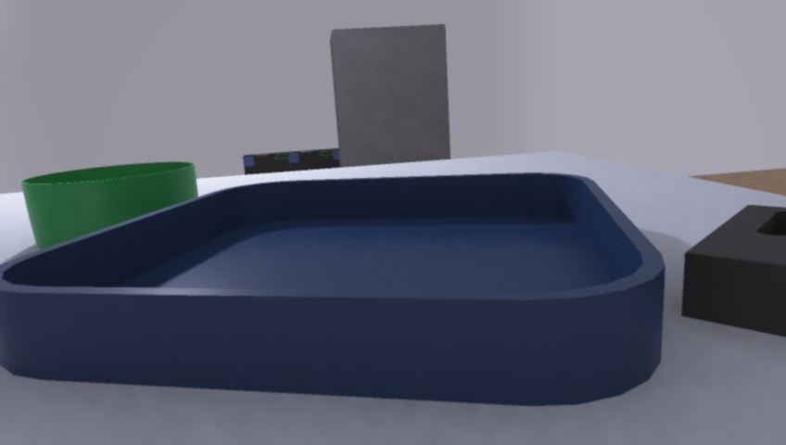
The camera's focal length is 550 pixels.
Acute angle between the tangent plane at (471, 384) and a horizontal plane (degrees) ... 90
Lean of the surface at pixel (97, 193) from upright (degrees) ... 0
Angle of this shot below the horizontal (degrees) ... 13
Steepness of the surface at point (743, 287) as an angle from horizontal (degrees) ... 90
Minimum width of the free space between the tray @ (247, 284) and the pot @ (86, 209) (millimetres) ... 39
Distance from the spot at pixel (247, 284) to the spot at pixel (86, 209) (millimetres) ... 194
